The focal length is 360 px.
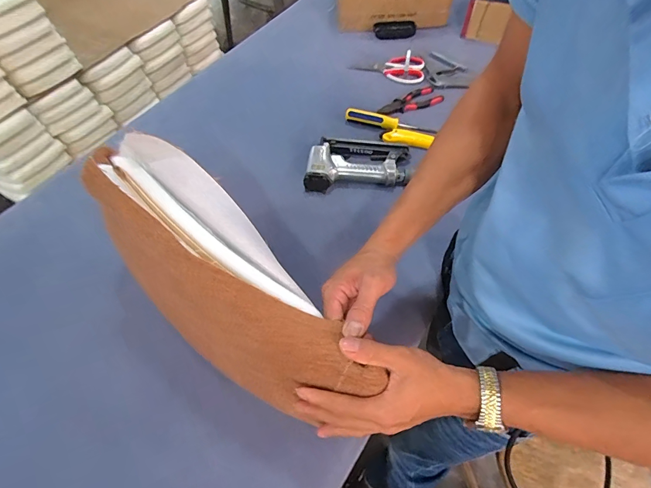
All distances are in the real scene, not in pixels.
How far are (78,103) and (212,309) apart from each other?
137.9 centimetres

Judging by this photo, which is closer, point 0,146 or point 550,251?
point 550,251

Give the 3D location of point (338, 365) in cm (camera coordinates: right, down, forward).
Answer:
(1.2, 11.3, 33.4)

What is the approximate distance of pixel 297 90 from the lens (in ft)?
3.029

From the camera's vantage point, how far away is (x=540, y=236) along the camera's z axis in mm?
280

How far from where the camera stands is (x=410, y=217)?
1.307ft

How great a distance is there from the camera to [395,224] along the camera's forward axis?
0.402m

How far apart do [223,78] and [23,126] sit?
82.3cm

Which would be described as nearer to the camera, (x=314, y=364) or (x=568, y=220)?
(x=568, y=220)

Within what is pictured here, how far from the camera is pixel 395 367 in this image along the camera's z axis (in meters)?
0.336

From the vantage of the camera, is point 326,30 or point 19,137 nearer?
point 326,30

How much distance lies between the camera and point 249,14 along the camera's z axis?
7.677 ft

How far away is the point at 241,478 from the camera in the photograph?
0.439m

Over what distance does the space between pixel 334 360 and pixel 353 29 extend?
94.8 centimetres

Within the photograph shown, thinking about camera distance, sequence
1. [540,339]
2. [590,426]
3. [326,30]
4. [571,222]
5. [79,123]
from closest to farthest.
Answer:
[571,222]
[590,426]
[540,339]
[326,30]
[79,123]

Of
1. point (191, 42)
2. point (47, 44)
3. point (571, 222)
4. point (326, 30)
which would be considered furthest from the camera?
point (191, 42)

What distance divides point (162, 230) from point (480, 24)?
0.970 meters

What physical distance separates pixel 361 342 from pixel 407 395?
0.204 ft

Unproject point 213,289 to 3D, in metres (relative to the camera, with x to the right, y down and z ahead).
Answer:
(-0.107, 0.044, 0.346)

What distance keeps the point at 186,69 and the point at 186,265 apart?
169.1 cm

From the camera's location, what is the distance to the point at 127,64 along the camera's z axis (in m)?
1.446

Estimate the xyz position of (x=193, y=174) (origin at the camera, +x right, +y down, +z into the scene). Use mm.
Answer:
(-156, -82, 426)

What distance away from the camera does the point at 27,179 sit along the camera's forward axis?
4.252ft
